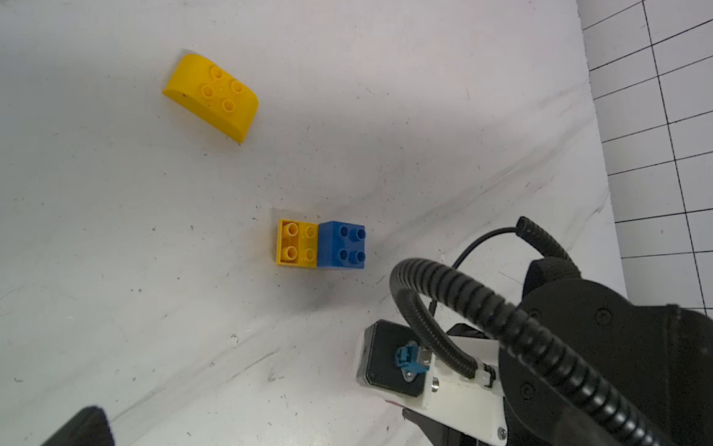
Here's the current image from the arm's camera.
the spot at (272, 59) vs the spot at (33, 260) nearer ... the spot at (33, 260)
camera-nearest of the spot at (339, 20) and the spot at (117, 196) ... the spot at (117, 196)
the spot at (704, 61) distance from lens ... 67.7 cm
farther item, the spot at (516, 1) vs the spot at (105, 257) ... the spot at (516, 1)
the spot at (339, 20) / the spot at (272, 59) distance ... 9.3 cm
